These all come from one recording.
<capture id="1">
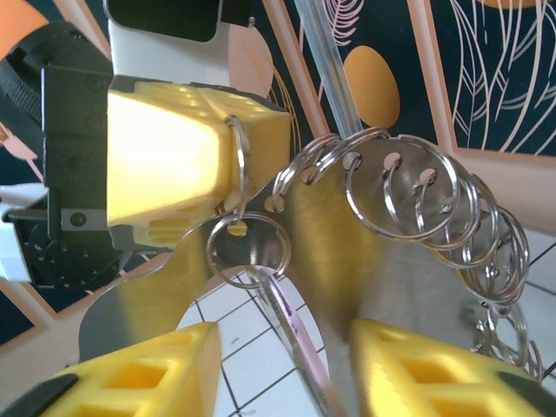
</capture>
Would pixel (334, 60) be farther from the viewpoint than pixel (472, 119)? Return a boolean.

true

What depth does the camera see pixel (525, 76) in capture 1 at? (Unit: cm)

~44.0 centimeters

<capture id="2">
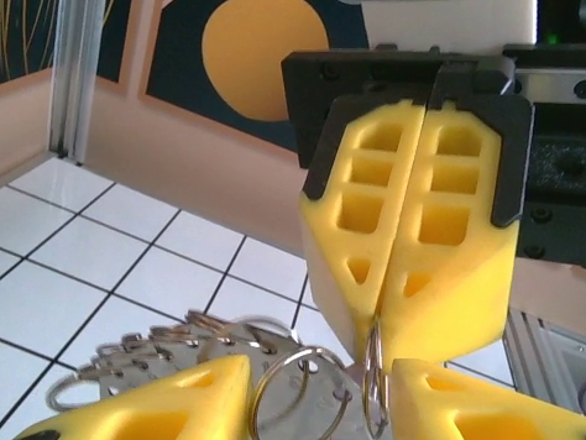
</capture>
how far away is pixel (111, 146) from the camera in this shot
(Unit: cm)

~77.2 centimeters

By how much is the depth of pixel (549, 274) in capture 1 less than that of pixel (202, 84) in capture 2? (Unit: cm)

25.6 centimeters

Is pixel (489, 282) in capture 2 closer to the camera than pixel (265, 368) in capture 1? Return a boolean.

true

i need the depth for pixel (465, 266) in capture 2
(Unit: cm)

~9.9 centimeters

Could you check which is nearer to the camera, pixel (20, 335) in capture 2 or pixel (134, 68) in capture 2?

pixel (20, 335) in capture 2

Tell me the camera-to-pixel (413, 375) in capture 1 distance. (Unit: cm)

~7.1 centimeters

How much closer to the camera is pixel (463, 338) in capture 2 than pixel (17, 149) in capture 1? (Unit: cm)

47.6 centimeters

